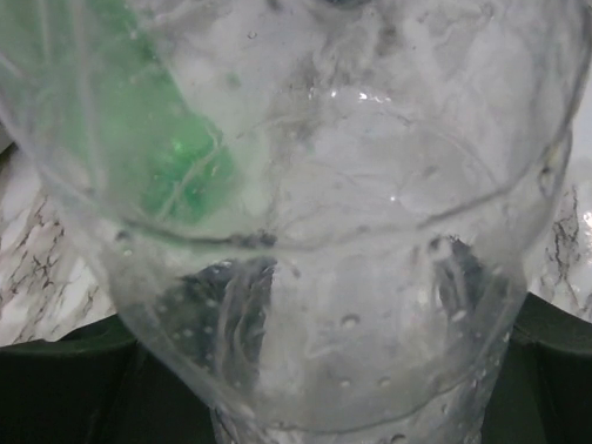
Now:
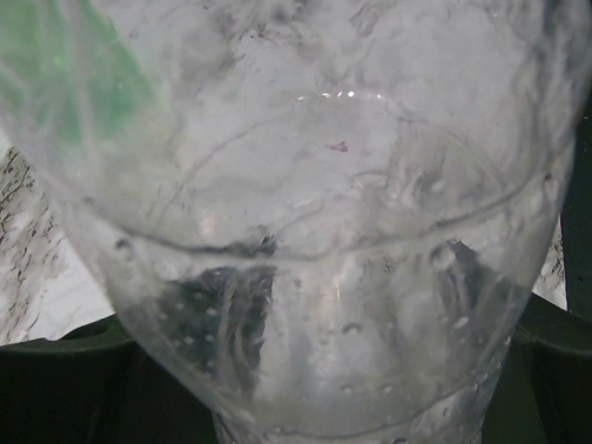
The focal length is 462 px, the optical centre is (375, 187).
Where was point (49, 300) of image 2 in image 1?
hidden
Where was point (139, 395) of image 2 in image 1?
on the gripper
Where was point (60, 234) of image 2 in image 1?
hidden
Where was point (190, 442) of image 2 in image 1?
on the gripper
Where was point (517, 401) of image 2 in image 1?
on the gripper
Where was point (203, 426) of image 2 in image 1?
on the gripper
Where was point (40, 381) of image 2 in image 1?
on the gripper
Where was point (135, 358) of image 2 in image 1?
on the gripper
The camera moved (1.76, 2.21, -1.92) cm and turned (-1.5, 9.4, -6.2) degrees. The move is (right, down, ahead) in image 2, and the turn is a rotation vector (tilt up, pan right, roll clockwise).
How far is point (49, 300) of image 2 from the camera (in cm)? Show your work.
Match in image 1: hidden, so can't triangulate
Estimated depth ≈ 19.1 cm
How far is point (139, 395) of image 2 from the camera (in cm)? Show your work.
Match in image 1: it moves with the camera, so can't triangulate
Estimated depth ≈ 6.5 cm
